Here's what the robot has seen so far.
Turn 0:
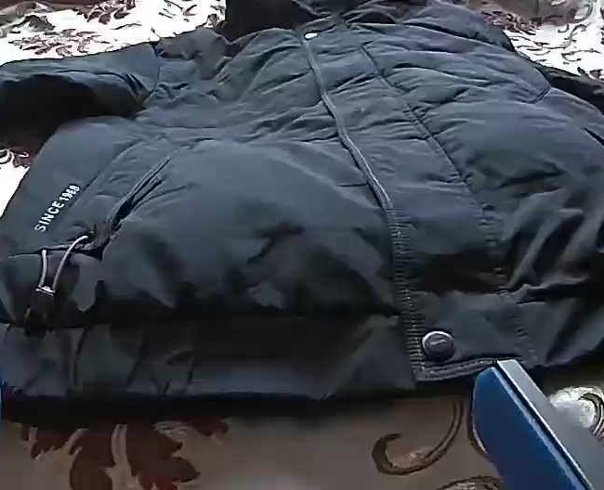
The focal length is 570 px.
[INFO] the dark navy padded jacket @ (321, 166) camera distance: 35 cm
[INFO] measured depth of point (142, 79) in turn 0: 63 cm
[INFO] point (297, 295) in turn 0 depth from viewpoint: 26 cm
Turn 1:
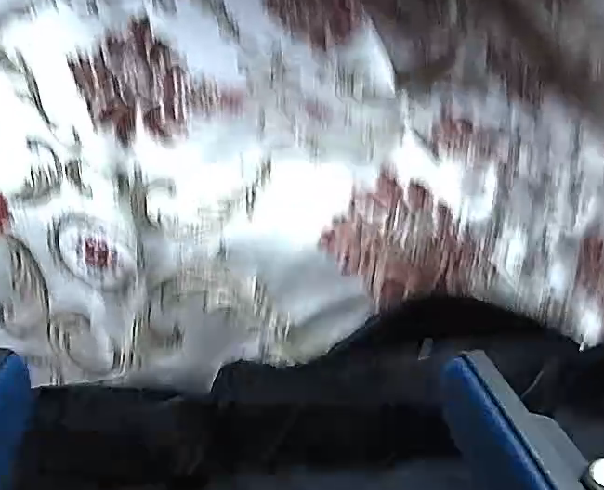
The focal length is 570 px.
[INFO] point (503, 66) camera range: 91 cm
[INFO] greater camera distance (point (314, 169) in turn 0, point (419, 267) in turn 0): point (314, 169) in turn 0
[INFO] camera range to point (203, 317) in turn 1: 40 cm
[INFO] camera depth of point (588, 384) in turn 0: 24 cm
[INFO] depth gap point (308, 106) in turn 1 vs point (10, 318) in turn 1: 25 cm
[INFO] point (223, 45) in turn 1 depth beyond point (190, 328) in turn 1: 20 cm
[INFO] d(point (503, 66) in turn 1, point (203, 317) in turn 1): 75 cm
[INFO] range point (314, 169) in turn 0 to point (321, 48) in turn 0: 32 cm
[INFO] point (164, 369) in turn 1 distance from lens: 39 cm
